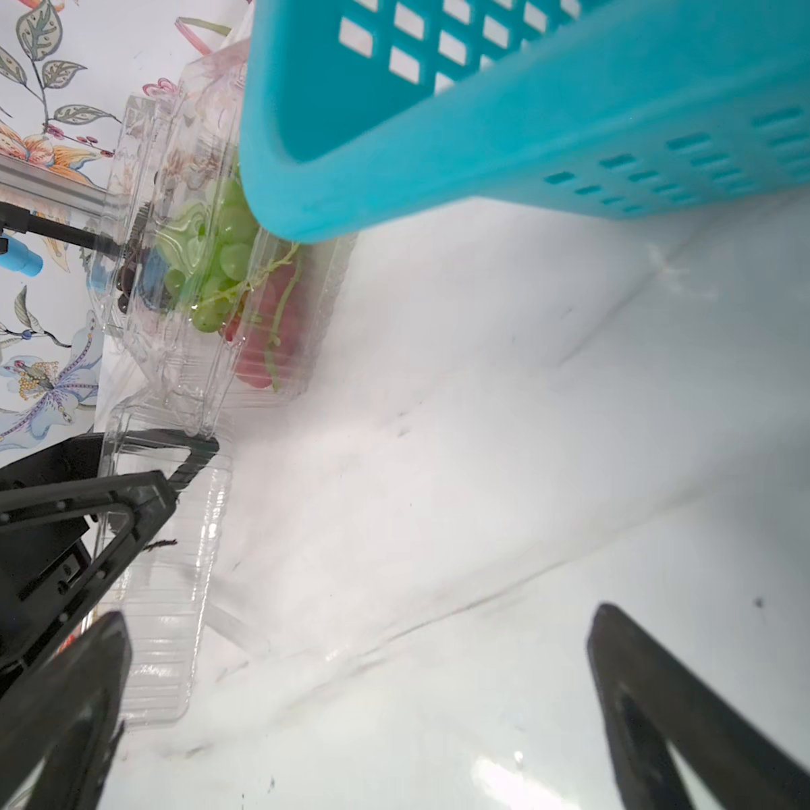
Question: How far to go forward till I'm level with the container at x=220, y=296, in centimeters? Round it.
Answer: 16

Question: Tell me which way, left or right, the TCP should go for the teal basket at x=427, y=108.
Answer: right

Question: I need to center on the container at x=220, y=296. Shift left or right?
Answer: left

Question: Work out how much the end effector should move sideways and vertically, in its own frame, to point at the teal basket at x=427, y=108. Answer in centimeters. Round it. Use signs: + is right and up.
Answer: [1, 9]

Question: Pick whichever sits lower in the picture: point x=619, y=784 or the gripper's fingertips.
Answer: point x=619, y=784

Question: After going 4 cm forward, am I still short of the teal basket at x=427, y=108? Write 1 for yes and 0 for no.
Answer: 0

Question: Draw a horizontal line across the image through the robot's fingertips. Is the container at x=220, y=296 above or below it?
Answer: above

